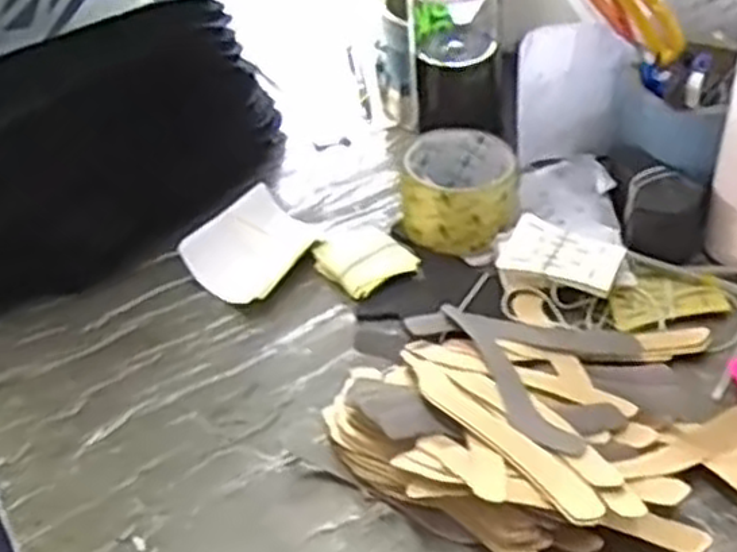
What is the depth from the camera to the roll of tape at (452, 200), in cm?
71.4
